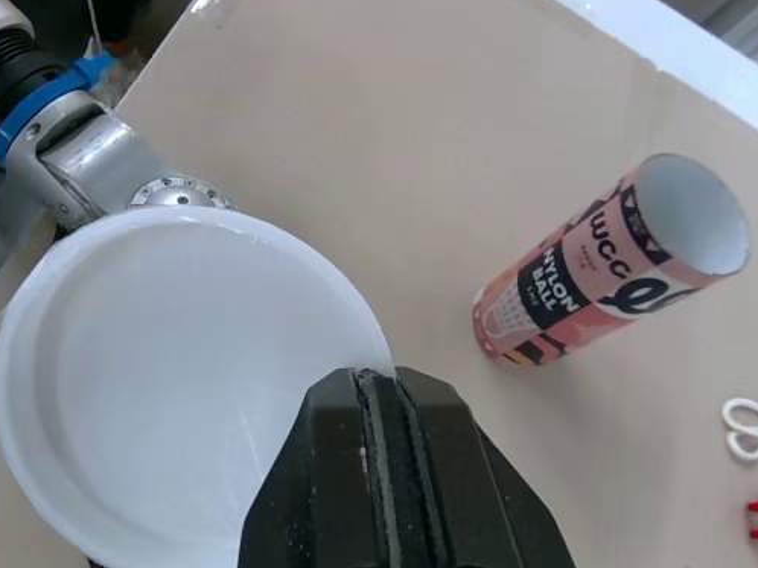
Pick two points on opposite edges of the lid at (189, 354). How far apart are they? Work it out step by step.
Actual size ≈ 6.5 cm
Edge pixels: (67, 539), (274, 227)
Apparent size = sqrt((274 - 67)^2 + (539 - 227)^2) = 374 px
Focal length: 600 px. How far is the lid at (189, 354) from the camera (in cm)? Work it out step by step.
Depth = focal length * actual size / apparent size = 600 * 6.5 / 374 = 10.4 cm
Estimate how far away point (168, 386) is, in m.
0.112
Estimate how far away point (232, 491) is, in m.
0.110
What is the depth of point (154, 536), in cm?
10.6
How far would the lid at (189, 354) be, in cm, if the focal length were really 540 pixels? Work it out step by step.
Depth = focal length * actual size / apparent size = 540 * 6.5 / 374 = 9.4 cm
